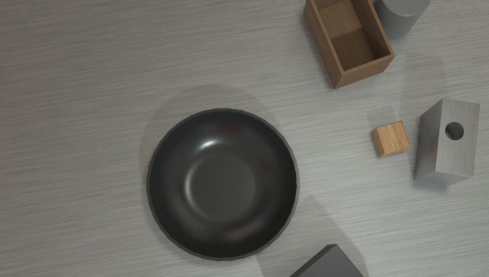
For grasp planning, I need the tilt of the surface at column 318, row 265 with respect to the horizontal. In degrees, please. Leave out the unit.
0
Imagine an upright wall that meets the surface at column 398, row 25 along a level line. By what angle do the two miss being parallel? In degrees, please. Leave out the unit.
0
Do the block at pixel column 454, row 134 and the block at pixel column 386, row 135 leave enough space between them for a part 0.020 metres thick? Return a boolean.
false
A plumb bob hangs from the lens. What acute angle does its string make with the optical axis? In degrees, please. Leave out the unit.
11
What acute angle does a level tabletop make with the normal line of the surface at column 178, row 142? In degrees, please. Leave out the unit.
41
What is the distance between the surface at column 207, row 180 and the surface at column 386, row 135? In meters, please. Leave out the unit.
0.178
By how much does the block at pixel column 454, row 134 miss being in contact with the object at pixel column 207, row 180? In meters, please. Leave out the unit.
0.115
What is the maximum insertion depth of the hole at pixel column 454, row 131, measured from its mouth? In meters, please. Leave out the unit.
0.031
